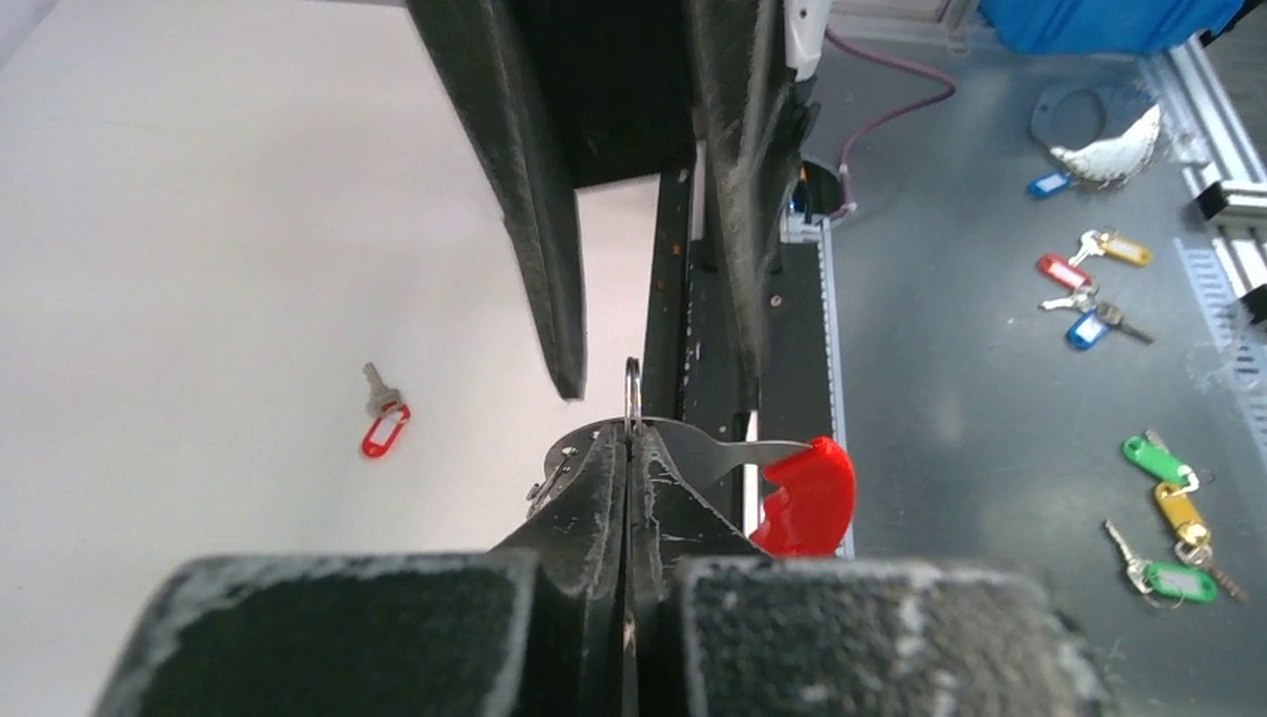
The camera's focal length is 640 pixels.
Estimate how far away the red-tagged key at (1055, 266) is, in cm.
54.0
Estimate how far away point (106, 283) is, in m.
0.552
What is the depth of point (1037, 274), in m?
0.586
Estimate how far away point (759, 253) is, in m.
0.131
